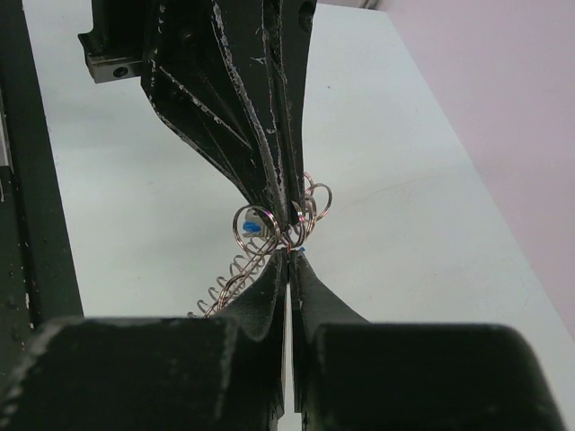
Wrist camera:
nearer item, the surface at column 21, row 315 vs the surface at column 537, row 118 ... the surface at column 21, row 315
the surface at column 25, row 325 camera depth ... 0.326 m
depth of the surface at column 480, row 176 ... 0.676 m
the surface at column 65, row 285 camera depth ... 0.354 m
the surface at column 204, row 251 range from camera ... 0.418 m
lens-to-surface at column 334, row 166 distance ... 0.549 m
